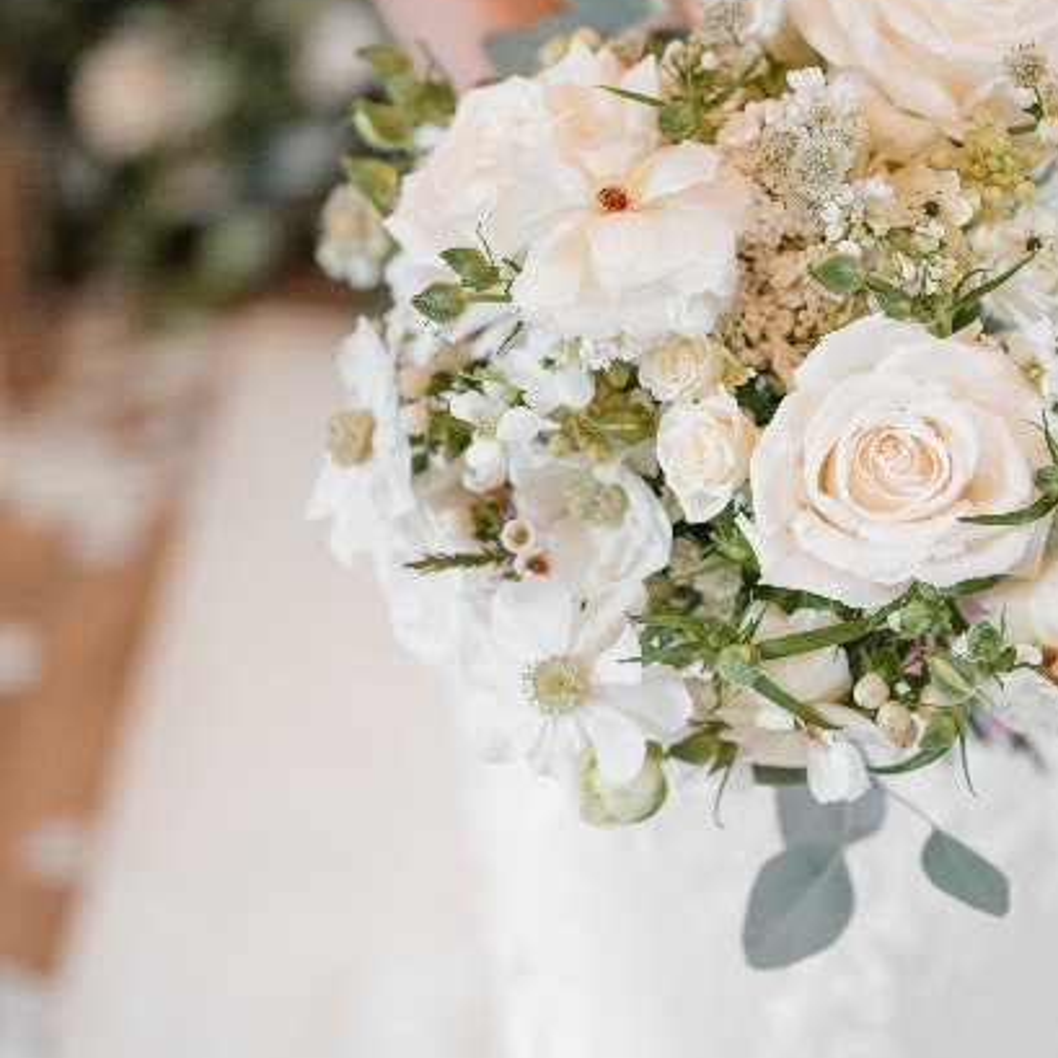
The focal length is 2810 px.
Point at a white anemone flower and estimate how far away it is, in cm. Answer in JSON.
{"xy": [624, 221], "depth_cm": 74.4}
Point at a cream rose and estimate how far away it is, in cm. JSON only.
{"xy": [948, 9], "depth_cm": 78.4}
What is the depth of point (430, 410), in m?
0.826
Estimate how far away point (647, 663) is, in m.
0.794
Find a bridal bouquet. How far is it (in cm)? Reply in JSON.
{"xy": [795, 384], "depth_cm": 73.9}
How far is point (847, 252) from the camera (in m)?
0.754
